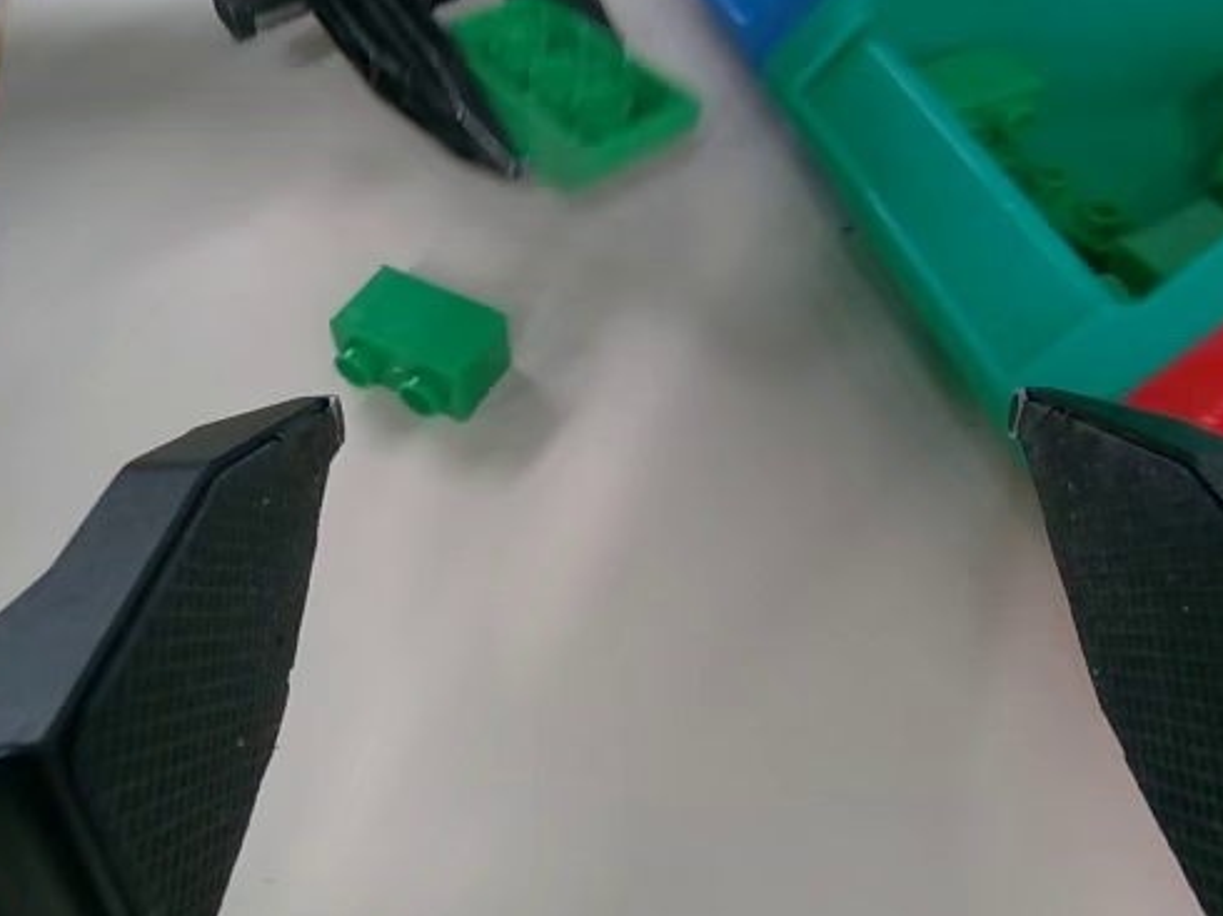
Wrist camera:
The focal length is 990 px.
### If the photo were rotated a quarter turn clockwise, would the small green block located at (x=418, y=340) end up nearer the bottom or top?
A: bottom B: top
B: top

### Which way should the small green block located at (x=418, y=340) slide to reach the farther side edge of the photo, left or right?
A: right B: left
A: right

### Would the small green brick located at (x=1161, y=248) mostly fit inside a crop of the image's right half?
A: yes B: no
A: yes

